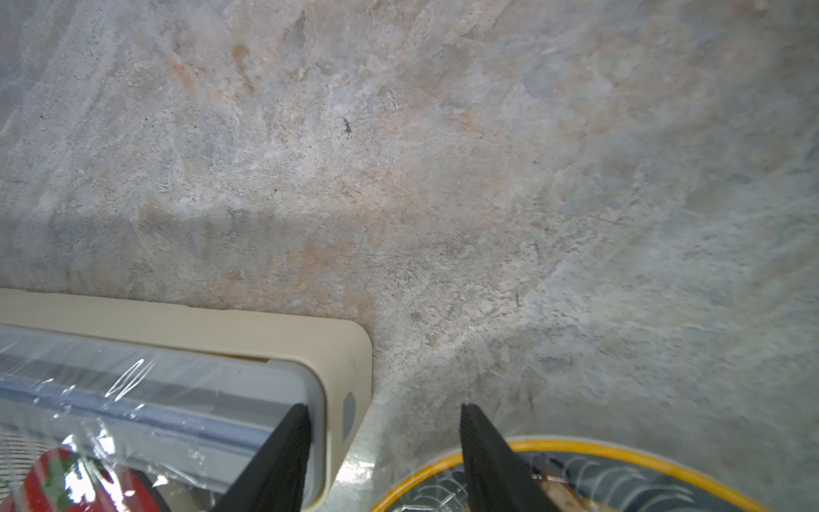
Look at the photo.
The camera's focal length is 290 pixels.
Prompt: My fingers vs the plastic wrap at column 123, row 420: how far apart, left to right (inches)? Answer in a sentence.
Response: Measured sideways from the fingers, the position of the plastic wrap at column 123, row 420 is 4.2 inches to the left.

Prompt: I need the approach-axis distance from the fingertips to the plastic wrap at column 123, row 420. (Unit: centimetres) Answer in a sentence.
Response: In the pointing direction, the distance still to close between the jaws and the plastic wrap at column 123, row 420 is 1.1 centimetres.

